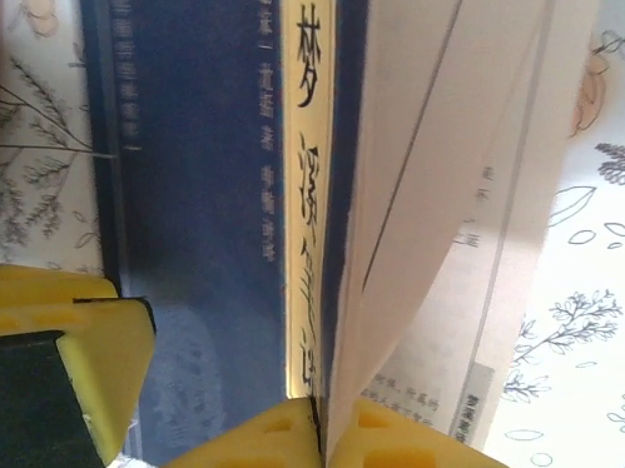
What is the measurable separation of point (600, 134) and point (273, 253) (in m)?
0.093

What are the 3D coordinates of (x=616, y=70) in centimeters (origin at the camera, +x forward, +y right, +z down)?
(11.6, 7.3, -3.9)

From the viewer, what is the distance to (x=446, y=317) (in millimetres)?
140

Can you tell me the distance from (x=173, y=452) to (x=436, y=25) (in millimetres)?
166

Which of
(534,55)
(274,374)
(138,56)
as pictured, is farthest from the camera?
(274,374)

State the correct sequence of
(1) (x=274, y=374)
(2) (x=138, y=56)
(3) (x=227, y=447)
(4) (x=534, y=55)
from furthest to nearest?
(1) (x=274, y=374) → (2) (x=138, y=56) → (4) (x=534, y=55) → (3) (x=227, y=447)

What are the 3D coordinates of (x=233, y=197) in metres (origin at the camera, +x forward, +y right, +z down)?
(0.145, -0.023, -0.011)

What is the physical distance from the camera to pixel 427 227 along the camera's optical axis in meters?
0.130

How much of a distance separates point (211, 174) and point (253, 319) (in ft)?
0.156

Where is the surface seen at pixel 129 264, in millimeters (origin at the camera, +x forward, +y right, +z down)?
(163, -61, 10)

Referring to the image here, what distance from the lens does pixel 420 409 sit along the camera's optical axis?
151 mm

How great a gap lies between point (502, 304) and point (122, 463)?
164mm

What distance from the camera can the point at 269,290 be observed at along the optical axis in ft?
0.495

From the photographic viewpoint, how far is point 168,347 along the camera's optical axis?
0.168 m

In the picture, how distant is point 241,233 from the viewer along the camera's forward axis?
14.8 cm

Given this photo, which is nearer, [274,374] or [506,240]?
[506,240]

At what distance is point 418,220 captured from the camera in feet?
0.425

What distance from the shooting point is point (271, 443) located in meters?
0.073

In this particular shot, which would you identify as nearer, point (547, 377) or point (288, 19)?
point (288, 19)

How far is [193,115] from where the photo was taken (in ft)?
0.462

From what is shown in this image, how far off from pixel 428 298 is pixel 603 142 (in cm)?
6.0

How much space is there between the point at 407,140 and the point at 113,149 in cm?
9.0

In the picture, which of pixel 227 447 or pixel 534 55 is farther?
pixel 534 55
